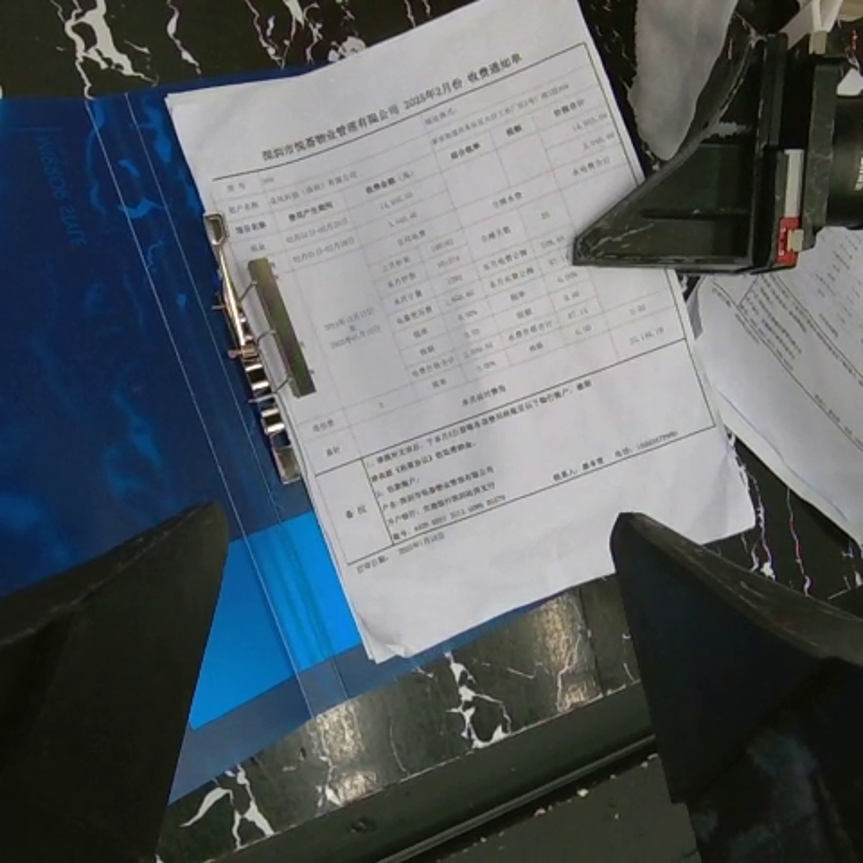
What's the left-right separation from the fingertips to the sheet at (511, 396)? right 0.045 metres
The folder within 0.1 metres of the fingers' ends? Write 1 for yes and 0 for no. 0
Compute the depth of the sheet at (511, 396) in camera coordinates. 0.395 metres
